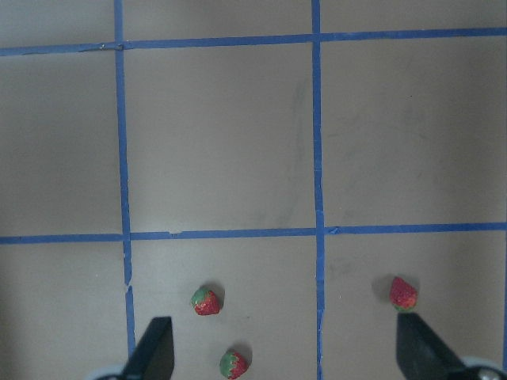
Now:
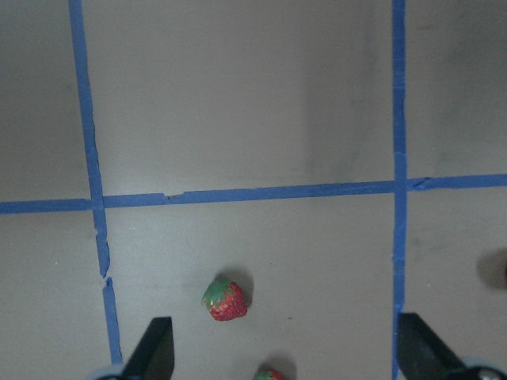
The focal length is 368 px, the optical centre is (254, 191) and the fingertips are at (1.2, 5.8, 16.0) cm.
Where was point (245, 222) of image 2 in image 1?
[220, 252]
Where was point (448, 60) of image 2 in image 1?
[348, 155]
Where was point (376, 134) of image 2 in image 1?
[304, 198]
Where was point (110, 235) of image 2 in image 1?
[133, 258]
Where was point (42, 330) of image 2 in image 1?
[82, 321]
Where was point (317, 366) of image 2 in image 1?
[266, 351]
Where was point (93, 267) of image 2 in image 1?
[120, 279]
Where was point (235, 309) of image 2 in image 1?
[211, 308]
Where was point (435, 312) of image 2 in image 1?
[345, 316]
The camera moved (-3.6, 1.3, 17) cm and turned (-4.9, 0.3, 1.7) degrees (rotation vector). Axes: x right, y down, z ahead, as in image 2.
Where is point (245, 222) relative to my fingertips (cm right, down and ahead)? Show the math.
In image 1: (220, 252)
Lens distortion: small
Corrected for the turn = (220, 252) rotated by (4.9, -0.3, -1.7) degrees = (220, 221)
Parallax in x = 220 - 245 = -25 px
Pixels from centre = 220 - 254 = -34 px
Depth = (focal length × move right - pixels from centre × move ahead) / parallax = (368 × (-3.6) - (-34) × 17) / (-25) = (-1324.8 - (-578)) / (-25) = -746.8 / (-25) = 29.9 cm
Right of the camera = (x - centre x) × depth / focal length = (245 - 254) × 29.9 / 368 = -0.7 cm
Down from the camera = (y - centre y) × depth / focal length = (222 - 191) × 29.9 / 368 = 2.5 cm
From the fingertips = (right, down, depth) - fingertips = (-0.7, 2.5, 29.9) - (1.2, 5.8, 16.0) = (-1.9, -3.3, 13.9) cm
Between the fingers? no
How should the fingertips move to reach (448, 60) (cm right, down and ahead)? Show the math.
In image 1: (348, 155)
Lens distortion: small
Corrected for the turn = (348, 155) rotated by (4.9, -0.3, -1.7) degrees = (346, 120)
Parallax in x = 346 - 448 = -102 px
Pixels from centre = 346 - 254 = 92 px
Depth = (focal length × move right - pixels from centre × move ahead) / parallax = (368 × (-3.6) - 92 × 17) / (-102) = (-1324.8 - 1564) / (-102) = -2888.8 / (-102) = 28.3 cm
Right of the camera = (x - centre x) × depth / focal length = (448 - 254) × 28.3 / 368 = 14.9 cm
Down from the camera = (y - centre y) × depth / focal length = (60 - 191) × 28.3 / 368 = -10.1 cm
From the fingertips = (right, down, depth) - fingertips = (14.9, -10.1, 28.3) - (1.2, 5.8, 16.0) = (13.7, -15.9, 12.3) cm
Between the fingers? no
